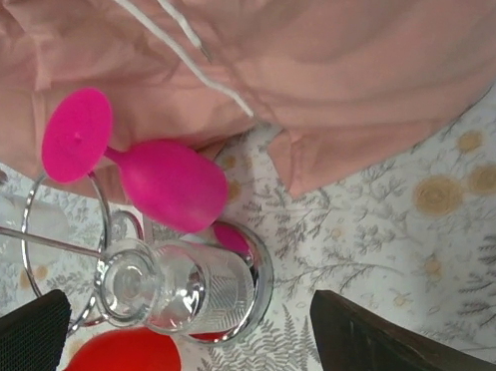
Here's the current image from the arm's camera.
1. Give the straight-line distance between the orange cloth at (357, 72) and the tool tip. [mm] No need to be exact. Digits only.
264
